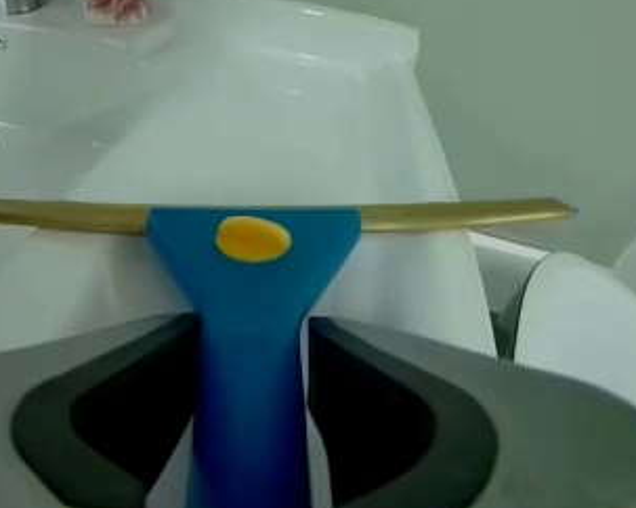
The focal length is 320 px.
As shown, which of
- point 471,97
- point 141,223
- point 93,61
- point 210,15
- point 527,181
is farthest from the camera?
point 527,181

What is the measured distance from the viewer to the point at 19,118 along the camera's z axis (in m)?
0.274

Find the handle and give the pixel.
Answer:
[248, 324]

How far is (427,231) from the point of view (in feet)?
0.456

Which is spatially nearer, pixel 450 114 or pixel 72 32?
pixel 72 32

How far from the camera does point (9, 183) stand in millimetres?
251

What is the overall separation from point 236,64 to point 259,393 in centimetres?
29.7

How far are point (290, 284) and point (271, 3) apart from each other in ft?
1.047

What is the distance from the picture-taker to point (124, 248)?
4.80 inches

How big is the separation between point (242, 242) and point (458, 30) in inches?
17.47

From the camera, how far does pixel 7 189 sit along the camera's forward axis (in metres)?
0.248

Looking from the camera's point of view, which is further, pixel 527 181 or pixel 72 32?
pixel 527 181

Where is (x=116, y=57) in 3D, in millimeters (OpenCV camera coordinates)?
(-202, -191, 235)

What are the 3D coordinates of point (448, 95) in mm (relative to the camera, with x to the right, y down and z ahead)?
(208, -229, 435)

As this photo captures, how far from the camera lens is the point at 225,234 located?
11.5 centimetres

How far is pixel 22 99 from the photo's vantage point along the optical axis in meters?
0.259

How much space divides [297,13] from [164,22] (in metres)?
0.154

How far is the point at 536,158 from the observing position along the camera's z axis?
0.492 m
